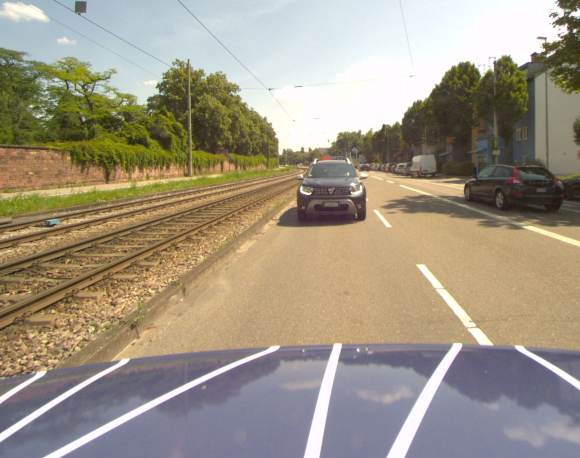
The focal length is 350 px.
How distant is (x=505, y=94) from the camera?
86.3 feet

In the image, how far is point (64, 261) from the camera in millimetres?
6829

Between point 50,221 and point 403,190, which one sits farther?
point 403,190

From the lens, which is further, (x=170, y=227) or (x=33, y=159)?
(x=33, y=159)

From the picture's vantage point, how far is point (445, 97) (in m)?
37.5

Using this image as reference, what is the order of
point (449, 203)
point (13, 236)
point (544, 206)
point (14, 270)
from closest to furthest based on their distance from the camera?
point (14, 270) < point (544, 206) < point (13, 236) < point (449, 203)

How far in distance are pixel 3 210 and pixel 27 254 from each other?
4.84 metres

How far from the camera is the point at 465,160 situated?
4364 cm

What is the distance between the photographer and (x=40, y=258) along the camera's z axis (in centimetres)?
737

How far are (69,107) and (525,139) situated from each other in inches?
1865

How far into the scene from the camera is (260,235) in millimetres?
8680

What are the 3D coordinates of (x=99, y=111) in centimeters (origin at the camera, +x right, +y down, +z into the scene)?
(-2069, -1312, 4071)

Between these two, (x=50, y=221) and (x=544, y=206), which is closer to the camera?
(x=544, y=206)

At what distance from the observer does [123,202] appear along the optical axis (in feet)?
49.6

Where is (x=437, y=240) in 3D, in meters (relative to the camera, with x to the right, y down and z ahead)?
(3.04, 0.24, 7.05)

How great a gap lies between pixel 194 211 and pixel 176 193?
8.12 meters

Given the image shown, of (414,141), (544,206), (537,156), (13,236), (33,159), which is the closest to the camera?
(544,206)

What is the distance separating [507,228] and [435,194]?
337 inches

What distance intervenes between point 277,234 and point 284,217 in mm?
2533

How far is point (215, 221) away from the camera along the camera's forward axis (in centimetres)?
1096

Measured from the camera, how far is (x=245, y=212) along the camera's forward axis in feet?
40.6

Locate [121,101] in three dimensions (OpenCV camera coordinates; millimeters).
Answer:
(-20139, -15630, 44249)

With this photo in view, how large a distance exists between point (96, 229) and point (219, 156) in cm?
3841
